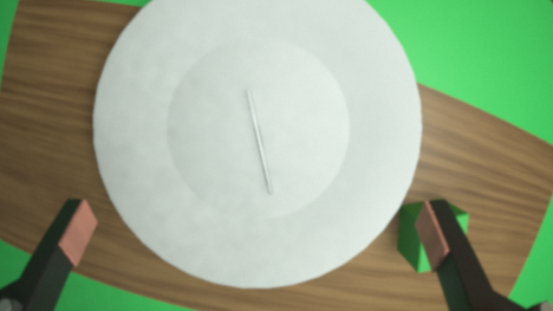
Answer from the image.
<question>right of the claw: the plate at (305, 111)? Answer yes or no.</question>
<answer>yes</answer>
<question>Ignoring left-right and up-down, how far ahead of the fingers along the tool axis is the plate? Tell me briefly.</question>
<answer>11.9 centimetres or so.</answer>
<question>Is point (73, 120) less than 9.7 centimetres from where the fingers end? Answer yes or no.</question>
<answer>no</answer>
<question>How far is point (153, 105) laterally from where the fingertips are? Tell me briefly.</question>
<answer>Something like 7.2 centimetres left.</answer>
